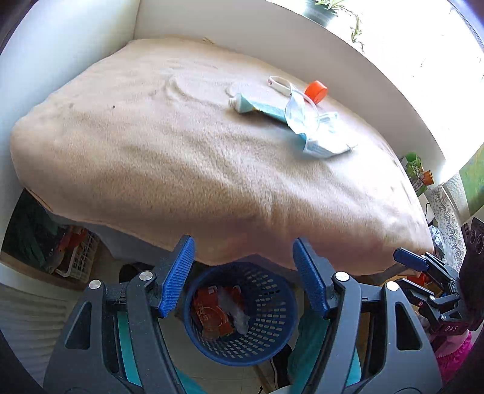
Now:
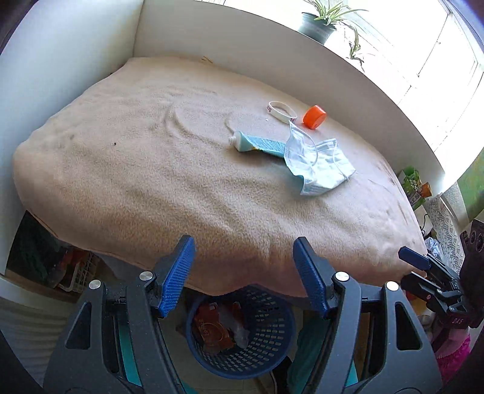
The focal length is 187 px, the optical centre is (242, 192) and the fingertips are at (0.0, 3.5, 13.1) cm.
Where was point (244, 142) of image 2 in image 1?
[244, 103]
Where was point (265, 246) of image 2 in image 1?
[267, 202]
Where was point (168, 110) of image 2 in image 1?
[168, 79]
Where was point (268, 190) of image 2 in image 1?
[269, 148]
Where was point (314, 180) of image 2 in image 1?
[316, 140]
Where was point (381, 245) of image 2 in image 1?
[387, 218]
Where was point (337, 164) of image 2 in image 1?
[339, 135]
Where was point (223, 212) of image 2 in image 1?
[222, 165]
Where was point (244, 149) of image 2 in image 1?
[244, 110]
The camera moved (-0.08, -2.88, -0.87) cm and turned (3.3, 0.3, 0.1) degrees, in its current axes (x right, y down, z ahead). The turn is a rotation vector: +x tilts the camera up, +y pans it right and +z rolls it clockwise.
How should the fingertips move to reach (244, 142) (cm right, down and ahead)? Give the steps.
In image 1: (244, 103)
Lens distortion: too large to triangulate
Depth ≈ 18.7 cm
Right of the camera = (x − centre x) × depth ÷ focal length = (244 − 242) × 18.7 ÷ 187 = 0.2 cm
Down from the camera = (y − centre y) × depth ÷ focal length = (142 − 192) × 18.7 ÷ 187 = -5.0 cm
From the fingertips = (right, down, depth) − fingertips = (0.2, -5.0, 18.7) − (0.0, 3.5, 13.1) = (0.2, -8.5, 5.6) cm
Is that point where the fingertips would close? no
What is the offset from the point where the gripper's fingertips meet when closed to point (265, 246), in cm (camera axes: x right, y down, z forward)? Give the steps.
In image 1: (267, 202)
Lens distortion: small
Without the rotation = (267, 202) rotated by (-3.3, -0.3, -0.1) degrees = (266, 213)
Parallax in y = 213 − 246 = -33 px
Pixels from centre = 213 − 192 = 21 px
Depth = (focal length × move down − pixels from centre × move ahead) ÷ parallax = (187 × (-2.88) − 21 × (-0.87)) ÷ (-33) = (-538.56 − (-18.27)) ÷ (-33) = -520.29 ÷ (-33) = 15.8 cm
Right of the camera = (x − centre x) × depth ÷ focal length = (265 − 242) × 15.8 ÷ 187 = 1.9 cm
Down from the camera = (y − centre y) × depth ÷ focal length = (246 − 192) × 15.8 ÷ 187 = 4.6 cm
From the fingertips = (right, down, depth) − fingertips = (1.9, 4.6, 15.8) − (0.0, 3.5, 13.1) = (1.9, 1.1, 2.7) cm
Is that point where the fingertips would close? no
